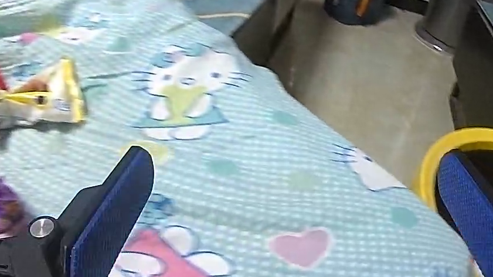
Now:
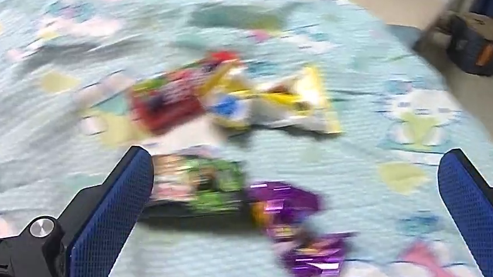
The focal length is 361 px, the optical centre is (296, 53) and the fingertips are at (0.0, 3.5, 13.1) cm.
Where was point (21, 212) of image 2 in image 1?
out of view
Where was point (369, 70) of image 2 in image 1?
[136, 48]
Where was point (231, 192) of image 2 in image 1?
out of view
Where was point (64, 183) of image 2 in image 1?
out of view
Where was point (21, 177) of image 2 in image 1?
out of view
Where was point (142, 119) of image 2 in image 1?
out of view
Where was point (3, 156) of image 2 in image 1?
out of view
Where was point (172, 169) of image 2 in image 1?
out of view
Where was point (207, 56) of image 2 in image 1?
out of view
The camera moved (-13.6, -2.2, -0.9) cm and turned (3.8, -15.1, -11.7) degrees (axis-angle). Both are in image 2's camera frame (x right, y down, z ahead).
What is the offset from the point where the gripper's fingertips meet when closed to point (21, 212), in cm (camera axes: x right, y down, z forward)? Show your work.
Match in image 1: out of view, so can't triangulate
Estimated depth ≈ 14.8 cm
Right of the camera ≈ -16.0 cm
Down from the camera ≈ 9.2 cm
From the fingertips = (right, down, depth) - fingertips = (-16.0, 9.2, 14.8) - (0.0, 3.5, 13.1) = (-16.0, 5.7, 1.7) cm
Between the fingers? no
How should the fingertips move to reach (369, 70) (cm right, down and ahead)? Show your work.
Match in image 1: (136, 48)
Lens distortion: too large to triangulate
Estimated depth ≈ 35.7 cm
Right of the camera = (x - centre x) * depth / focal length = (369 - 296) * 35.7 / 361 = 7.2 cm
Down from the camera = (y - centre y) * depth / focal length = (70 - 53) * 35.7 / 361 = 1.7 cm
From the fingertips = (right, down, depth) - fingertips = (7.2, 1.7, 35.7) - (0.0, 3.5, 13.1) = (7.2, -1.8, 22.6) cm
Between the fingers? no
